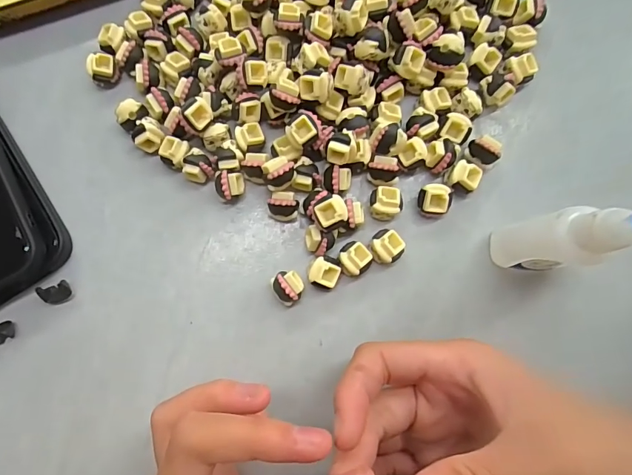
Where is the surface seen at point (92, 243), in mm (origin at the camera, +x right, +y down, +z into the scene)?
(-120, 3, 211)

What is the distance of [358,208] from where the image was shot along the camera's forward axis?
208 mm

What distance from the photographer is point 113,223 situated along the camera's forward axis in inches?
8.39

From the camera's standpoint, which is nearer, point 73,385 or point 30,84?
point 73,385

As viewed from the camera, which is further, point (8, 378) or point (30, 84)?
point (30, 84)

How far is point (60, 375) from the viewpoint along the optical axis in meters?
0.20

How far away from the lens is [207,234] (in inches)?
8.46

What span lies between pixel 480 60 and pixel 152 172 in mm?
183

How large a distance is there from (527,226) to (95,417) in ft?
0.74

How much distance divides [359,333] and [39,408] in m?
0.17

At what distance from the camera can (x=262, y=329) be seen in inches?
8.26

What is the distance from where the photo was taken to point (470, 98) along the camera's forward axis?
0.22 metres

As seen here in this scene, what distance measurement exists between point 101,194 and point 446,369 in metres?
0.19

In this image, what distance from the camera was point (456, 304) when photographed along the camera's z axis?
219 mm

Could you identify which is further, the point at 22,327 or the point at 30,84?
the point at 30,84

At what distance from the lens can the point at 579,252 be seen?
17.3 cm

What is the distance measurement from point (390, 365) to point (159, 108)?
0.553ft

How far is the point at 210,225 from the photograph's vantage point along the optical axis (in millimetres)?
215

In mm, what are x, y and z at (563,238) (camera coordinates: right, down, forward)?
(97, 0, 176)

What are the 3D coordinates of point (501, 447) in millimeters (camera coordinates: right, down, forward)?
(62, 71, 147)
